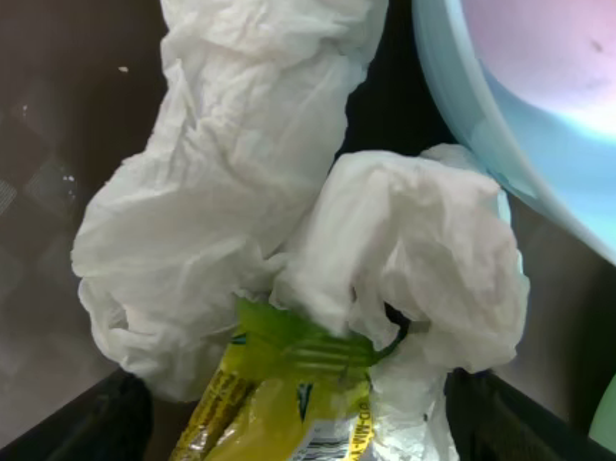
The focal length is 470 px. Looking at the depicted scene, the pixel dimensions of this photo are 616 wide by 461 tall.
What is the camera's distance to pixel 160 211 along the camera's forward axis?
0.250ft

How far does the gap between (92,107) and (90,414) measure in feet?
0.225

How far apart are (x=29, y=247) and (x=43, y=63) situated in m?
0.043

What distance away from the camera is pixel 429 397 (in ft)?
0.283

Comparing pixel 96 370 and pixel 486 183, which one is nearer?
pixel 486 183

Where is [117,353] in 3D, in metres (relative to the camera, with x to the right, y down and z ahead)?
(-0.035, 0.023, 0.084)

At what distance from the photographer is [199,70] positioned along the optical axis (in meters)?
0.078

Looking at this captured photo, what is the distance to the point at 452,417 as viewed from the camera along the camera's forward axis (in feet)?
0.306

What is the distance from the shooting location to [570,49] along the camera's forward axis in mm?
113

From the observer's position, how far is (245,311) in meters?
0.078

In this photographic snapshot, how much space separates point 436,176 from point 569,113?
64 millimetres

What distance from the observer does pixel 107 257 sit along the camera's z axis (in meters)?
0.077

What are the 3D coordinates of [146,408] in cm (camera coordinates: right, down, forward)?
(-3.3, 3.7, 9.4)

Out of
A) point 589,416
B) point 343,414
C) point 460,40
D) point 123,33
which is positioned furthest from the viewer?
point 589,416

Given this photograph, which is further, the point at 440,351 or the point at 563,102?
the point at 563,102

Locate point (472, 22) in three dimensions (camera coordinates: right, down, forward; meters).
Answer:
(0.039, -0.050, 0.110)

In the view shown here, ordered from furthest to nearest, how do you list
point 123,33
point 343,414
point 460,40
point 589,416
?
1. point 589,416
2. point 123,33
3. point 343,414
4. point 460,40

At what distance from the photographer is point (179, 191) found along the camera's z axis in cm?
7.6

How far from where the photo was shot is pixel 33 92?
0.104m

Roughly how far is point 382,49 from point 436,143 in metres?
0.026

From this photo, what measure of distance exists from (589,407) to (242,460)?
100 millimetres

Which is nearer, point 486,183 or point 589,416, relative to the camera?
point 486,183

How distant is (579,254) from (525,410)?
6.5cm
